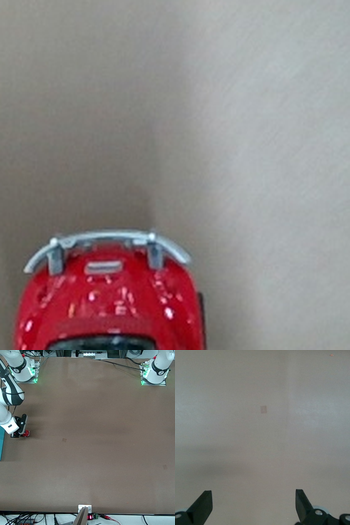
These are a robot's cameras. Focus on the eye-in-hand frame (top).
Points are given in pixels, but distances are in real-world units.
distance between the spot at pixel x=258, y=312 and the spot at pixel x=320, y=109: 6 centimetres
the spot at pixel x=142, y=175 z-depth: 19 centimetres
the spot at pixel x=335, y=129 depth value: 19 centimetres
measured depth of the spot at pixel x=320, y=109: 19 centimetres
